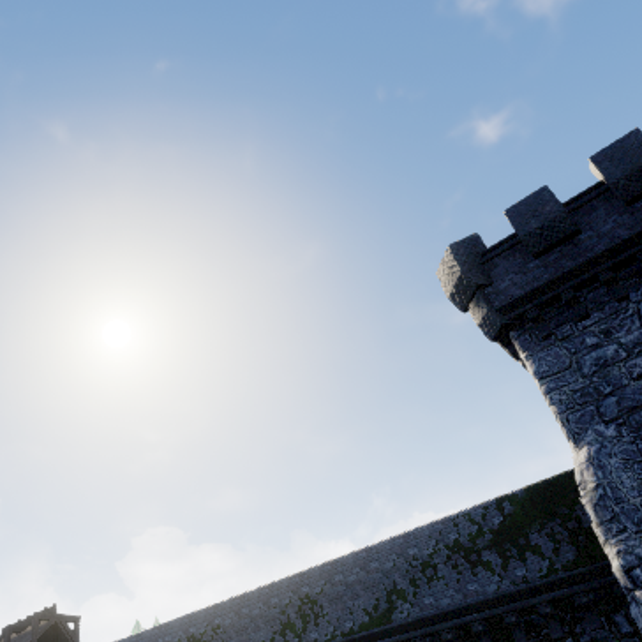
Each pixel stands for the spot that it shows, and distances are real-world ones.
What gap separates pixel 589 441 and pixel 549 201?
6.84 meters

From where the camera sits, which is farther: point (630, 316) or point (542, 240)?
point (542, 240)

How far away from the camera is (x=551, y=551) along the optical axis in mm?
17366

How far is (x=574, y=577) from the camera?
16822mm

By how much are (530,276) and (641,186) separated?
11.4 ft

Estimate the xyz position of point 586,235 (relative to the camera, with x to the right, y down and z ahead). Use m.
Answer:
(7.15, -2.41, 17.17)

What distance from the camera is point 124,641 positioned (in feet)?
82.3

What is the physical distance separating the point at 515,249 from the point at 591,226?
2.02 m

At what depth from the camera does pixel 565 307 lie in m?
17.2

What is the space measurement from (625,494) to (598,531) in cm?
111

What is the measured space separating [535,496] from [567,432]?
3.21 metres

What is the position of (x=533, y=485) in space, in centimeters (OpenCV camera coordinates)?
(609, 491, 1831)

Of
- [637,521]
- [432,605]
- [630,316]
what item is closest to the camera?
[637,521]

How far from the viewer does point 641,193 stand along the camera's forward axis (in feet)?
54.2

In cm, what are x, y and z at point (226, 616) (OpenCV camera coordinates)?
(-397, 1181, 2252)

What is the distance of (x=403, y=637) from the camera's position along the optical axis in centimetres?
1863

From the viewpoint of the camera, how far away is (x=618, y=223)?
16802 millimetres

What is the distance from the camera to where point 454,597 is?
718 inches

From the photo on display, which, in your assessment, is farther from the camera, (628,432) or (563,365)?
(563,365)

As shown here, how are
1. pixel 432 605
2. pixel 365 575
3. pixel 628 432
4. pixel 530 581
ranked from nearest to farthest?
pixel 628 432, pixel 530 581, pixel 432 605, pixel 365 575

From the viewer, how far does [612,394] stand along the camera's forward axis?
615 inches

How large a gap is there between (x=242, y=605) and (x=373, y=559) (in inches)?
241

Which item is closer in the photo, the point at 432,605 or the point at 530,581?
the point at 530,581
